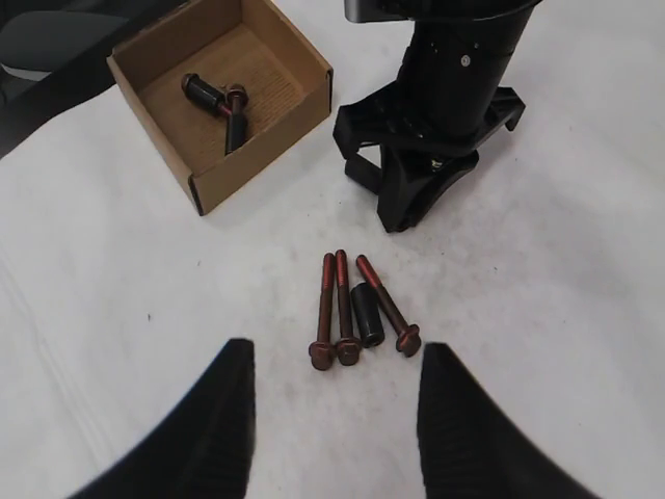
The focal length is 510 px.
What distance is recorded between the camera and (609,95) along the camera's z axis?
1.536 feet

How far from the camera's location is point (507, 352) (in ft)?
1.129

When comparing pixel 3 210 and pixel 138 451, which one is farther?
pixel 3 210

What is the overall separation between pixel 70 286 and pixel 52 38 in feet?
1.177

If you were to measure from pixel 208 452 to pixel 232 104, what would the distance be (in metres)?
0.390

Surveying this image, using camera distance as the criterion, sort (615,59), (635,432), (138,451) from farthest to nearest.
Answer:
(615,59)
(635,432)
(138,451)

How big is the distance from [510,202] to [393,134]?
0.522 feet

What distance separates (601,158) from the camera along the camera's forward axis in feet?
1.436

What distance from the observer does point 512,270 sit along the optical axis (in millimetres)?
381

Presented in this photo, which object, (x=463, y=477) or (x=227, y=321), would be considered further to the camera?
(x=227, y=321)

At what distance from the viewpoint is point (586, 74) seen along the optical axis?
481 mm

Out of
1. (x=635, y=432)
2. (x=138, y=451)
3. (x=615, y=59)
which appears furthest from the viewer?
(x=615, y=59)

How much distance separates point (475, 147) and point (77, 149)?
0.339 metres

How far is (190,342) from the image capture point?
1.163 ft

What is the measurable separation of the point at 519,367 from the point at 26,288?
1.152 feet

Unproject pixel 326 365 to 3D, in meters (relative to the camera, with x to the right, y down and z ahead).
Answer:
(-0.004, 0.091, 0.337)

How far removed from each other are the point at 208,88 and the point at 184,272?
0.550ft

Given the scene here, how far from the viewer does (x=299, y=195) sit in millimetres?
425

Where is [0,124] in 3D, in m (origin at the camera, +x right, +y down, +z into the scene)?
(-0.300, -0.093, 0.468)

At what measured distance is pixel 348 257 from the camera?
0.391 metres

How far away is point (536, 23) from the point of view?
0.522m

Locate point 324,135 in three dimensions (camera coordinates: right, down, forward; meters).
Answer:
(-0.007, -0.082, 0.460)

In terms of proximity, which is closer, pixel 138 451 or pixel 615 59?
pixel 138 451
